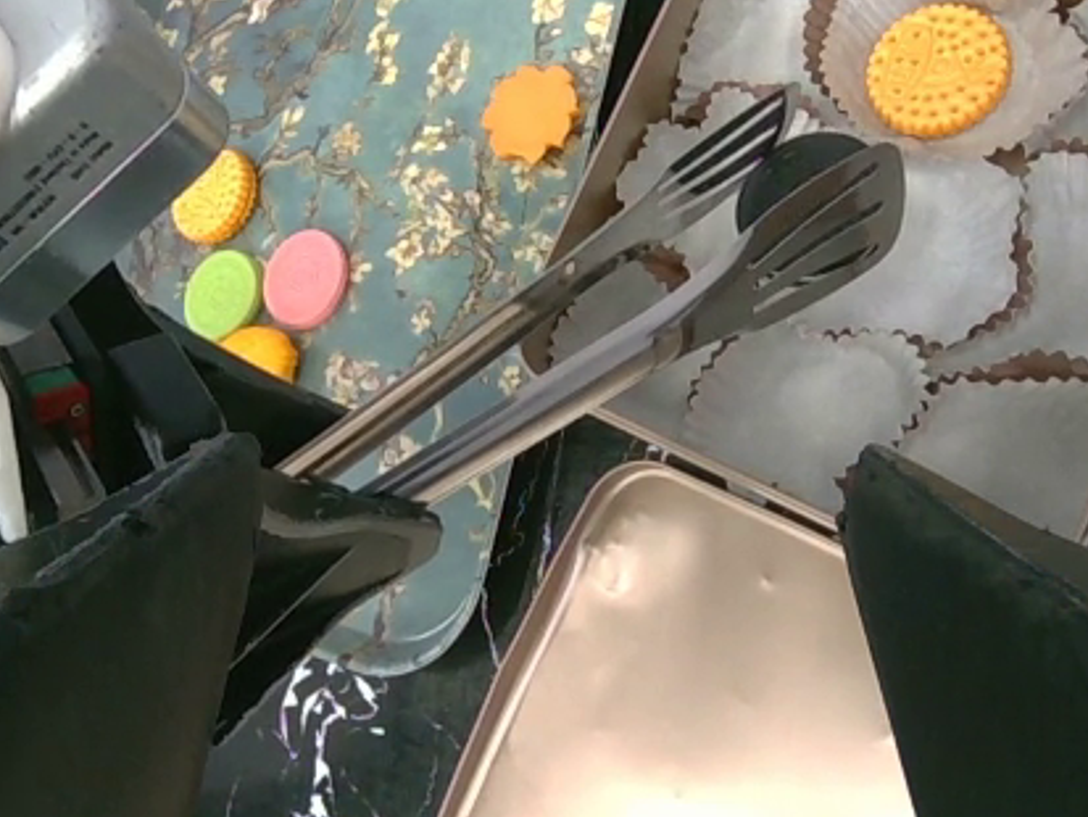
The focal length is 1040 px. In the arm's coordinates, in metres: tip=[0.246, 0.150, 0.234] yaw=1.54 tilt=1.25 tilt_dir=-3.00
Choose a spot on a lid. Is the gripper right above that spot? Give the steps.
Lid: pixel (675, 749)
Where the gripper would land: (868, 590)
Error right in the image ≈ -0.069 m
Error up in the image ≈ -0.049 m
Image right, in the arm's axes = (cos(yaw), sin(yaw)) = (cos(1.54), sin(1.54)) = (0.031, 1.000)
Image up, in the arm's axes = (-sin(yaw), cos(yaw)) = (-1.000, 0.031)
Move = error right * image right + error up * image up = -0.069 * (0.031, 1.000) + (-0.049) * (-1.000, 0.031) = (0.047, -0.071) m
Goal = tip + move = (0.246, 0.150) + (0.047, -0.071) = (0.293, 0.079) m
Distance to move = sqrt(0.047^2 + (-0.071)^2) = 0.085 m
Lined up (within 0.02 m)? 0.085 >= 0.02, so no
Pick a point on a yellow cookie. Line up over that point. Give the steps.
Yellow cookie: pixel (939, 69)
Where the gripper would land: (868, 590)
Error right in the image ≈ 0.047 m
Error up in the image ≈ 0.169 m
Image right, in the arm's axes = (cos(yaw), sin(yaw)) = (cos(1.54), sin(1.54)) = (0.031, 1.000)
Image up, in the arm's axes = (-sin(yaw), cos(yaw)) = (-1.000, 0.031)
Move = error right * image right + error up * image up = 0.047 * (0.031, 1.000) + 0.169 * (-1.000, 0.031) = (-0.168, 0.052) m
Goal = tip + move = (0.246, 0.150) + (-0.168, 0.052) = (0.078, 0.202) m
Distance to move = sqrt((-0.168)^2 + 0.052^2) = 0.176 m
Lined up before the move (within 0.02 m)? 0.176 >= 0.02, so no
